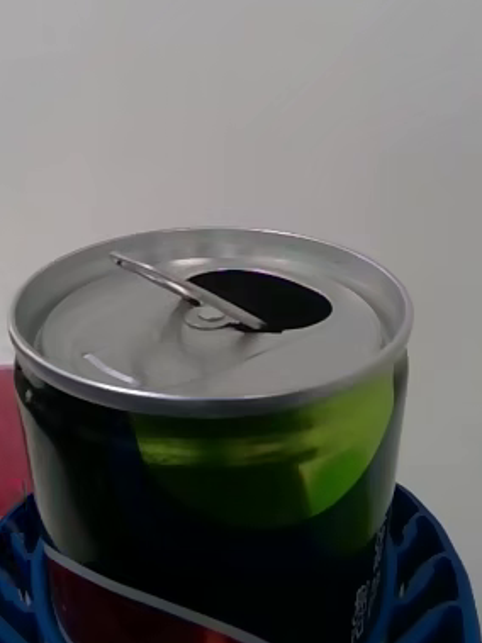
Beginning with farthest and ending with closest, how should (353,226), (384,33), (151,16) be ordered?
(151,16) → (353,226) → (384,33)

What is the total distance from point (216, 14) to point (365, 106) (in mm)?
124

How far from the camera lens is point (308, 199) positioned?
0.399 m

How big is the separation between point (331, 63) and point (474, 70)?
82 millimetres

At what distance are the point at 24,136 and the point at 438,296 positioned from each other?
0.420 m

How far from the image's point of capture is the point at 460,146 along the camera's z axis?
327mm

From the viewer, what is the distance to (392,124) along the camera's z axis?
347 mm

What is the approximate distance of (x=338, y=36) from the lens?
35.4 cm

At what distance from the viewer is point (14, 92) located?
59.0 cm

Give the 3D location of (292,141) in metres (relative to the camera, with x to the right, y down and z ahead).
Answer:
(0.031, -0.108, 0.395)

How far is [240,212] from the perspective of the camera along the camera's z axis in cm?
44.1

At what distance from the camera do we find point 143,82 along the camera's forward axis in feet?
1.544

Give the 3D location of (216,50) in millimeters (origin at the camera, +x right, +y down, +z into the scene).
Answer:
(-16, -174, 415)

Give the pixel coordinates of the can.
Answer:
(214, 467)

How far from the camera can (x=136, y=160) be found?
500 mm

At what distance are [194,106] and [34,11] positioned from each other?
0.671ft

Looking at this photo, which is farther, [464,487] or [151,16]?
[151,16]

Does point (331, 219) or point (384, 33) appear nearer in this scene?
point (384, 33)
